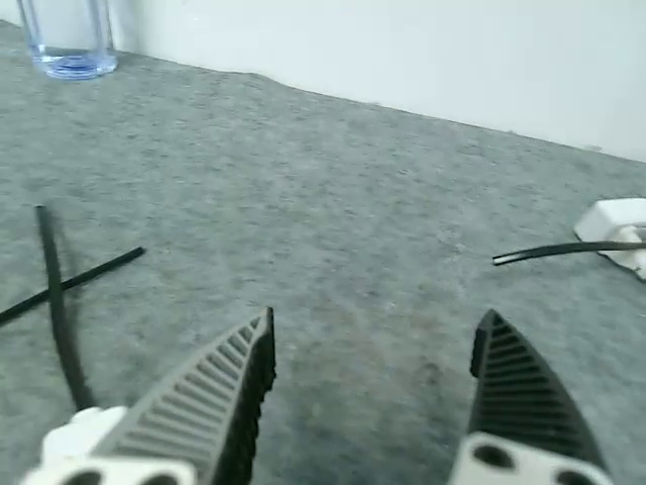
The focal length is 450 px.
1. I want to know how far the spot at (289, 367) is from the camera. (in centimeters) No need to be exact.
approximately 21 centimeters
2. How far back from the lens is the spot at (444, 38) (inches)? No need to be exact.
approximately 15 inches
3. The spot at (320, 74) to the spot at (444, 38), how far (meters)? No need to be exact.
approximately 0.11 meters
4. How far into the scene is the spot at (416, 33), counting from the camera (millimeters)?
approximately 384 millimeters
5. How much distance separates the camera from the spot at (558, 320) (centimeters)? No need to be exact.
approximately 26 centimeters
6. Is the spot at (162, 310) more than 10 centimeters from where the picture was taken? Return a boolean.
true
